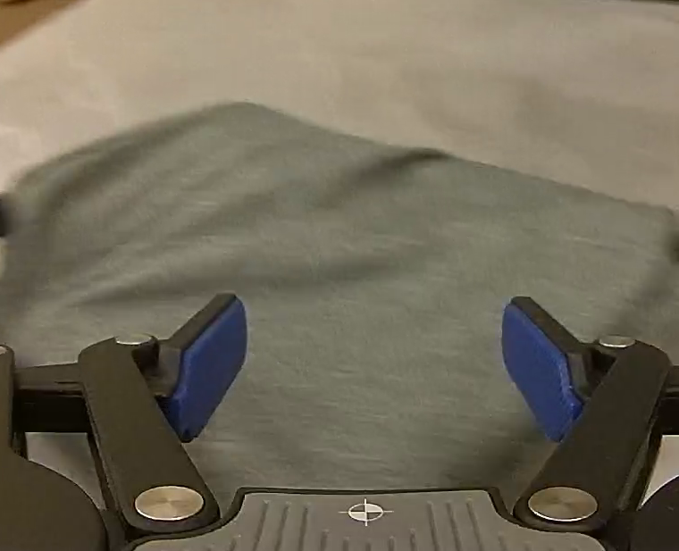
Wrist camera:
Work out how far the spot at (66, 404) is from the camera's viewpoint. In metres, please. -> 0.088 metres or so.
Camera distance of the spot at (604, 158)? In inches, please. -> The spot at (604, 158) sits about 14.2 inches away.
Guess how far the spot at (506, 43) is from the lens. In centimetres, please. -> Approximately 49.4 centimetres.
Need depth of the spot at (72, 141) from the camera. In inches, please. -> Somewhere near 19.8 inches.
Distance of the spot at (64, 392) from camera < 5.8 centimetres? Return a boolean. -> false
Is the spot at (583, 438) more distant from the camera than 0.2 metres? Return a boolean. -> false
